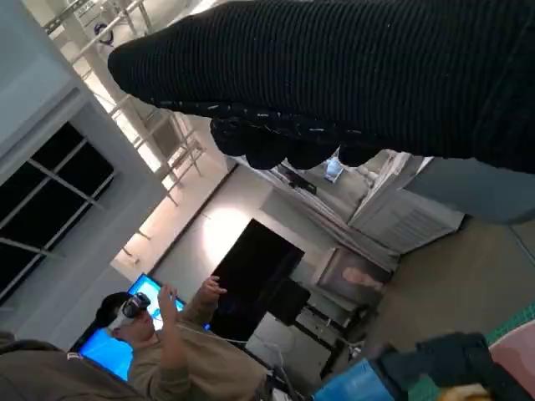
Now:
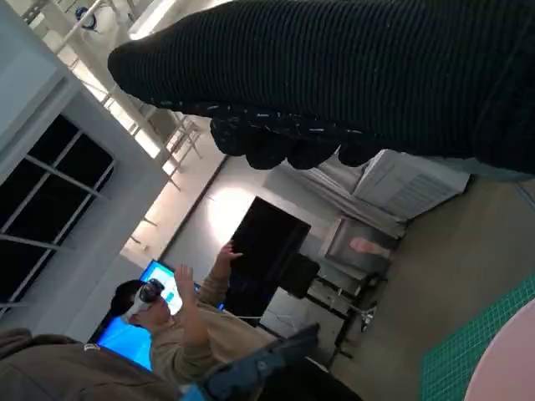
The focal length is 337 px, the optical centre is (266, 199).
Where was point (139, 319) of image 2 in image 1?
[121, 334]
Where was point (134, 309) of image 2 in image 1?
[116, 323]
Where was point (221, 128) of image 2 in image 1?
on the gripper
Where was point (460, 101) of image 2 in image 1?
on the gripper
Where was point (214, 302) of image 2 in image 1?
[199, 322]
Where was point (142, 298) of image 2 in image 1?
[125, 313]
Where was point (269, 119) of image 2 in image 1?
on the gripper
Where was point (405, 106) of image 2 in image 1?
on the gripper
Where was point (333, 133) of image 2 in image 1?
on the gripper
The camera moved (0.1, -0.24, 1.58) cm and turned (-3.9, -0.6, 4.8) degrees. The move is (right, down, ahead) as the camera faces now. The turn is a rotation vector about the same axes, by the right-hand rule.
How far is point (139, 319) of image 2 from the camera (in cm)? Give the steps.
Match in image 1: (121, 334)
Lens distortion: small
Corrected for the turn = (121, 334) rotated by (3.9, 0.6, -4.8) degrees = (139, 319)
Parallax in x = 139 - 139 = 0 px, too small to triangulate
Depth by eye ≈ 117.4 cm
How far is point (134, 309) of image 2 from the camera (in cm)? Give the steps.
Match in image 1: (116, 323)
Lens distortion: small
Corrected for the turn = (116, 323) rotated by (3.9, 0.6, -4.8) degrees = (133, 309)
Parallax in x = 133 - 134 = -1 px, too small to triangulate
Depth by eye ≈ 118.7 cm
